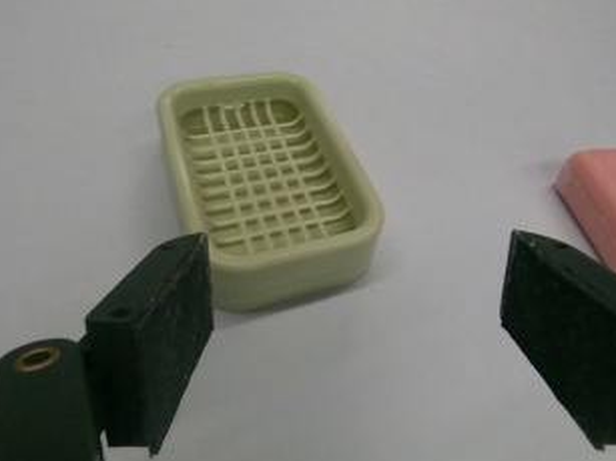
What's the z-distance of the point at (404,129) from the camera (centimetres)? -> about 28.1 centimetres
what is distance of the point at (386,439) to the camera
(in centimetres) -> about 16.8 centimetres
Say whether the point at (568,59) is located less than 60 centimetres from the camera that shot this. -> yep
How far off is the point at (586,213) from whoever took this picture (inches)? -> about 9.4 inches
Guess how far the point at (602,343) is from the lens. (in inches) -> about 2.8 inches
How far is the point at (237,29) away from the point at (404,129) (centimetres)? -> about 15.2 centimetres
